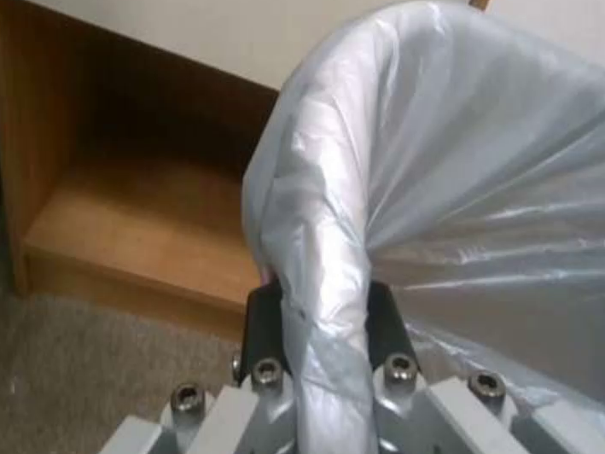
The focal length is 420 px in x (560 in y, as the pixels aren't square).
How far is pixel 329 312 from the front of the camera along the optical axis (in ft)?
0.341

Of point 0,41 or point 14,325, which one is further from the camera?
point 14,325

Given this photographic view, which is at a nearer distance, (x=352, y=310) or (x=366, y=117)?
(x=352, y=310)

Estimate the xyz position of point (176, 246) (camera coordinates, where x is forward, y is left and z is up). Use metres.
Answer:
(0.533, 0.164, -0.019)

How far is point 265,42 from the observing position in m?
0.356

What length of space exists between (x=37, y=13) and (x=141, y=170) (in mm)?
217

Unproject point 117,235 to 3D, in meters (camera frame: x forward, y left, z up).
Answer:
(0.510, 0.232, -0.008)

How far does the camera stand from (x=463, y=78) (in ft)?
0.510

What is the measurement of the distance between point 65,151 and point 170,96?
0.680ft

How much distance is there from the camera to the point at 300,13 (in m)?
0.346

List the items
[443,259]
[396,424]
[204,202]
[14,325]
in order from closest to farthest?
[396,424], [443,259], [14,325], [204,202]

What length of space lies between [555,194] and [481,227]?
0.032 meters

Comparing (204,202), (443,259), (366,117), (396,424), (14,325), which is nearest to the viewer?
(396,424)

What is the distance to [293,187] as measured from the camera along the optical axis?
0.120 meters

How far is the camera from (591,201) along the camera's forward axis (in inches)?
7.12

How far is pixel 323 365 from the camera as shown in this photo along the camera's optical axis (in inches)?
3.95

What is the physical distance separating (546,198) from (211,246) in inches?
17.22

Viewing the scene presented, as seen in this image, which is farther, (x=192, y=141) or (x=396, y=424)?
(x=192, y=141)

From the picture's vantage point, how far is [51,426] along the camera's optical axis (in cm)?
42.2

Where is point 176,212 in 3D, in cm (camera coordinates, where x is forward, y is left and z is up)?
(56.7, 17.4, 1.4)

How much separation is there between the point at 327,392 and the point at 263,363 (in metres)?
0.017

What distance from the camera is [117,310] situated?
0.527 metres

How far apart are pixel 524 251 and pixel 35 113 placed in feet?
1.530
